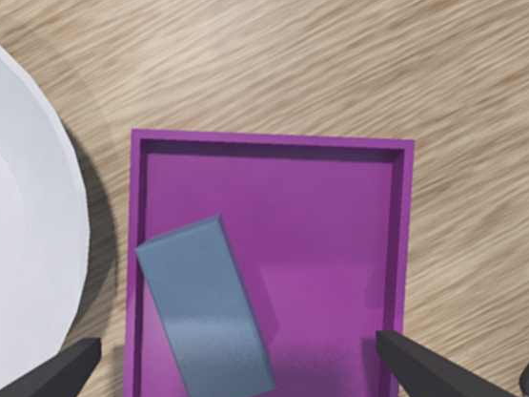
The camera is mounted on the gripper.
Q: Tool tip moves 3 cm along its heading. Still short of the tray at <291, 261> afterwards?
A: no
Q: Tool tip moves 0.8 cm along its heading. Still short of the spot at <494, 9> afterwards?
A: yes
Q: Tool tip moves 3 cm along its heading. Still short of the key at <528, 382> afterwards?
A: no
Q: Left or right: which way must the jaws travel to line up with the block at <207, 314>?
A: Should be left.
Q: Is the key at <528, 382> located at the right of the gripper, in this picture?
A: yes
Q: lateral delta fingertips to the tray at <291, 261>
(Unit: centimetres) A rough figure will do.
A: Probably 2 cm right.
